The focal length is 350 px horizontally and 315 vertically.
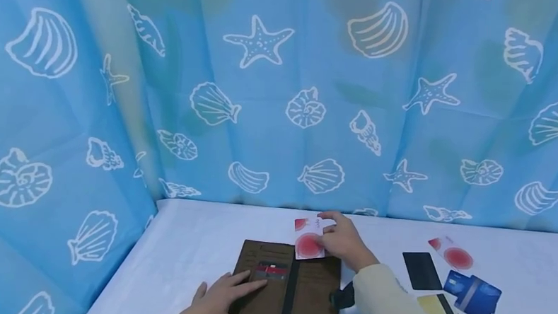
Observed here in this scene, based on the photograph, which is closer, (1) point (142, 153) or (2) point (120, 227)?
(2) point (120, 227)

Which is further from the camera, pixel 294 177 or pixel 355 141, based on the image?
pixel 294 177

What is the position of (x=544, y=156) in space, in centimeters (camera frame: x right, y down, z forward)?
(49.4, 0.1, 61.1)

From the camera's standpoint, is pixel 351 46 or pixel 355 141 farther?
pixel 355 141

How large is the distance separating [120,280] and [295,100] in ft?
1.523

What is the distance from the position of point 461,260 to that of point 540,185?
0.228 metres

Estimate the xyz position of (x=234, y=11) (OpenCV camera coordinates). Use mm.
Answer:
(-67, -245, 524)

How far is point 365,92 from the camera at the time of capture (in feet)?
1.901

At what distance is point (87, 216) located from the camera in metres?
0.603

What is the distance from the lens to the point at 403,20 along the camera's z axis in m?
0.485

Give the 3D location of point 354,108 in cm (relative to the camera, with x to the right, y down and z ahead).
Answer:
(13.4, -9.6, 61.0)

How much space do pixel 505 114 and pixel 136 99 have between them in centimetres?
67.1

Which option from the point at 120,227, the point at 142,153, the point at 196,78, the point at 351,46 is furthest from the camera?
the point at 142,153

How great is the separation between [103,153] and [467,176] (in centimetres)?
64.0

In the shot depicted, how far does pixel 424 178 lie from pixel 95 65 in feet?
2.045

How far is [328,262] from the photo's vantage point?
650 mm

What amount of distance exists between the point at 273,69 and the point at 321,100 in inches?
4.27

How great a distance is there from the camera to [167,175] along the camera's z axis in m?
0.797

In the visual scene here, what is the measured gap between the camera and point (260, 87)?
603 mm

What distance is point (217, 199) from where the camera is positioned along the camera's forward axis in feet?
2.680

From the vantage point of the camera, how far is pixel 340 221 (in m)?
0.648

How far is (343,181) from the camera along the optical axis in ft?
2.407

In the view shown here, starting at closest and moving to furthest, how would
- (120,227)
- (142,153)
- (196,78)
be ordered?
(196,78) < (120,227) < (142,153)
